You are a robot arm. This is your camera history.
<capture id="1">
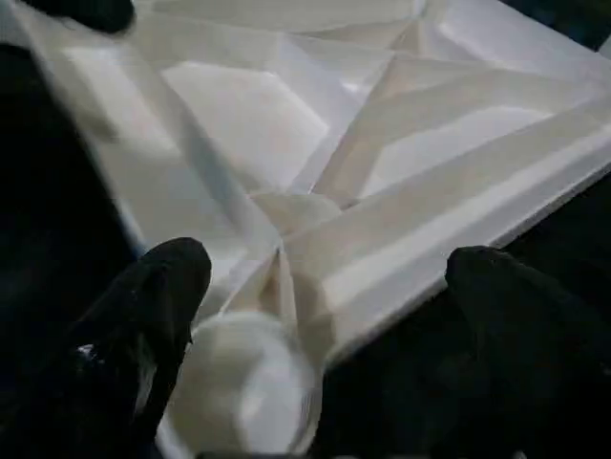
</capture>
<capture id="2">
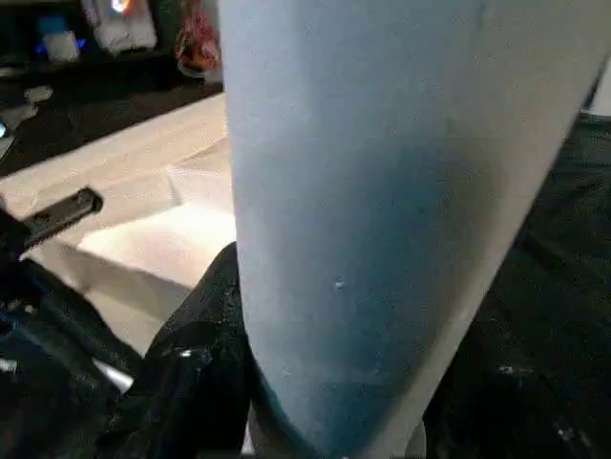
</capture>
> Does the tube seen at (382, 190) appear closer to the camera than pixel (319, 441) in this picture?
Yes
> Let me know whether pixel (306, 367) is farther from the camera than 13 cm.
No
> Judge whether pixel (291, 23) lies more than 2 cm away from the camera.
Yes
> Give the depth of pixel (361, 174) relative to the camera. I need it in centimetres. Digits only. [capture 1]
26.9
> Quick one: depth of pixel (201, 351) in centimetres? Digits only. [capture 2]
6.0
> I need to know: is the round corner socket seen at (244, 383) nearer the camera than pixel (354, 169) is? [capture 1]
Yes
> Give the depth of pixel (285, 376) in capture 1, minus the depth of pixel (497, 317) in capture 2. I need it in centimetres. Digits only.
7.2
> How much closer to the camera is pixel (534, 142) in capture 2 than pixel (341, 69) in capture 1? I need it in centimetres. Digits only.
30.2
